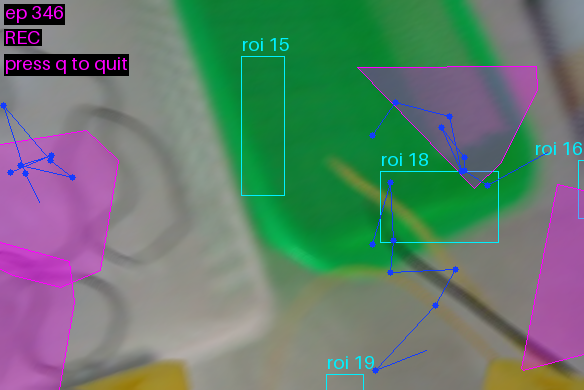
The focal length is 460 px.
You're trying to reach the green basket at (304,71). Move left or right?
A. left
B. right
A
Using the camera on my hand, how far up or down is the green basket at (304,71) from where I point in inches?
Up by 0.2in.
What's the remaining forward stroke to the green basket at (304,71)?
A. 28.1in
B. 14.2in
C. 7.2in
B
